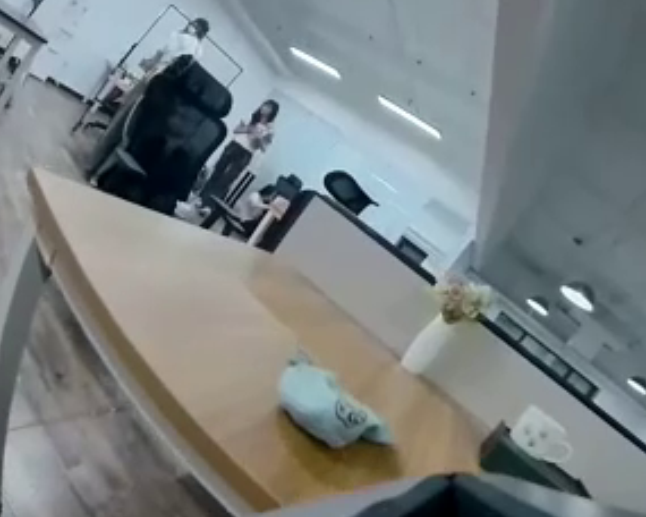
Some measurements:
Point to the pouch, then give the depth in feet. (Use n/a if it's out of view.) (332,404), 1.1 feet
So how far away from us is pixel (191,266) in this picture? 2.0 feet.
